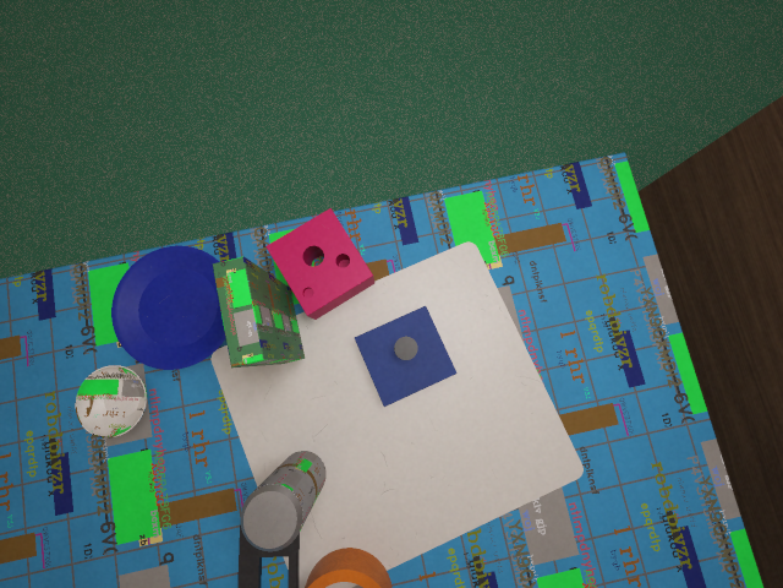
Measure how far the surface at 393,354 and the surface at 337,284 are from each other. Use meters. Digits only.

0.107

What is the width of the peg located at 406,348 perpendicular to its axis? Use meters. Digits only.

0.027

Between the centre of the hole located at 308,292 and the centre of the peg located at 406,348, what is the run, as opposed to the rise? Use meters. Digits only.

0.125

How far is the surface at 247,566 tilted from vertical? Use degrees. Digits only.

90

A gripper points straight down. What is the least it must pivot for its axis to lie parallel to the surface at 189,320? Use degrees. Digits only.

90

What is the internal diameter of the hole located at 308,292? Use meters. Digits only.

0.012

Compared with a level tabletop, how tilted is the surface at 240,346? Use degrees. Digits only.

0

